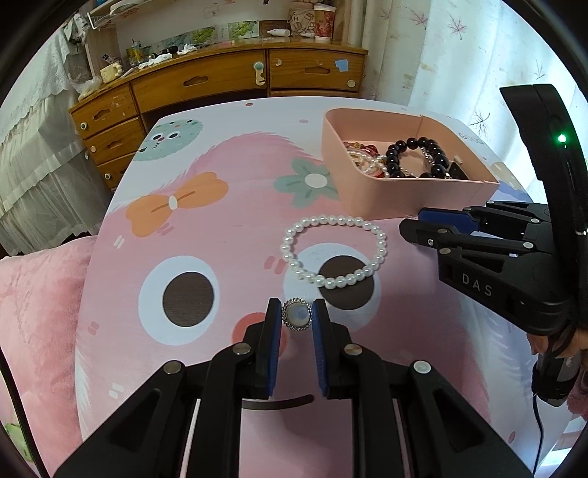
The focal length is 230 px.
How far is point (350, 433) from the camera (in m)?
0.099
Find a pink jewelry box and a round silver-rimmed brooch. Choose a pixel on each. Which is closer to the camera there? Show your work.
Pink jewelry box: pixel (366, 196), depth: about 15.9 cm
Round silver-rimmed brooch: pixel (297, 317), depth: about 12.0 cm
Comparison: 12.0 < 15.9
Answer: round silver-rimmed brooch
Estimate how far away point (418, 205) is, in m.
0.172
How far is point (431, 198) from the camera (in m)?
0.166
